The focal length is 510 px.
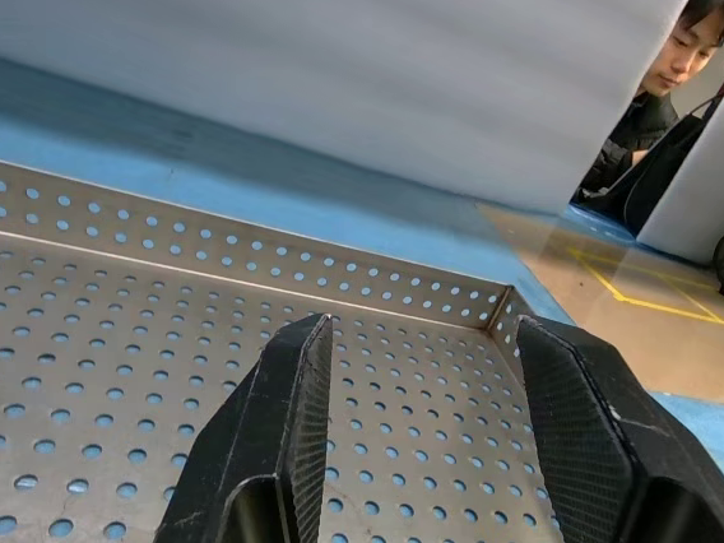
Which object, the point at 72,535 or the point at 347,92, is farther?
the point at 347,92

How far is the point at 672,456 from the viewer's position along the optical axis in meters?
0.061

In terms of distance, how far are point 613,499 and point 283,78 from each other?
579 mm

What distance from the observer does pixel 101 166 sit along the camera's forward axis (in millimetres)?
388

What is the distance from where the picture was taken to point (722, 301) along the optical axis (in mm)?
713

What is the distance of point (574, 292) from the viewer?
20.02 inches

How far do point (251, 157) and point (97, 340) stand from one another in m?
0.335

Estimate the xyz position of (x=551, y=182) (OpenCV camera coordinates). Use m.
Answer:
(0.276, -0.129, 0.733)

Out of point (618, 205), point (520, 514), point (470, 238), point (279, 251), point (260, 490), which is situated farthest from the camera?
point (618, 205)

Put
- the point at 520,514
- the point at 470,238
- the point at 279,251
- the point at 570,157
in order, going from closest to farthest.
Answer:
the point at 520,514 < the point at 279,251 < the point at 470,238 < the point at 570,157

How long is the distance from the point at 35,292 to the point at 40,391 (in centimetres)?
7.2

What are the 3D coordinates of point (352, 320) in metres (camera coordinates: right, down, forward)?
(-0.006, 0.031, 0.322)

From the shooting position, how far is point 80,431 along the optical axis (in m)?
0.185

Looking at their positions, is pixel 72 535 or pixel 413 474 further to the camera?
pixel 413 474

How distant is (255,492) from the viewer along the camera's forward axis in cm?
6.0

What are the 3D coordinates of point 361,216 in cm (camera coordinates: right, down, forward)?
(0.0, -5.3, 48.7)

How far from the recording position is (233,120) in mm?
587

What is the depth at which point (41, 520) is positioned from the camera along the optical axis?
0.152 meters

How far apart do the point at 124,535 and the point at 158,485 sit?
0.070 feet

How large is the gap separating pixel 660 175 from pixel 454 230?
492 mm

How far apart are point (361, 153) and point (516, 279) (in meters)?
0.264

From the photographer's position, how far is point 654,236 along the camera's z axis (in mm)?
824
